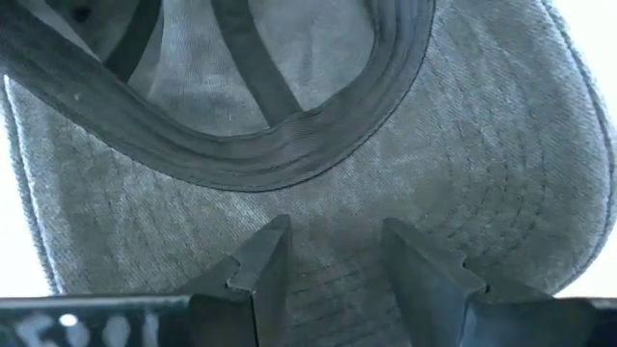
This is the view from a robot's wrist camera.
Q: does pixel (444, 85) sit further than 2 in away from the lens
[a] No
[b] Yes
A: b
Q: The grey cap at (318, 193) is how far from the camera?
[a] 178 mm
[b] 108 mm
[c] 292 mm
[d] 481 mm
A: b
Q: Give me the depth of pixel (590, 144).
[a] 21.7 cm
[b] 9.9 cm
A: b
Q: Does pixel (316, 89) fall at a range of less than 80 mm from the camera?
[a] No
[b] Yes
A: a
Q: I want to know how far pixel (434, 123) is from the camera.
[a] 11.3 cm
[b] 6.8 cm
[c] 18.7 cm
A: a
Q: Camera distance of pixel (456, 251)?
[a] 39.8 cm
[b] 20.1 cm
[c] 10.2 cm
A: c
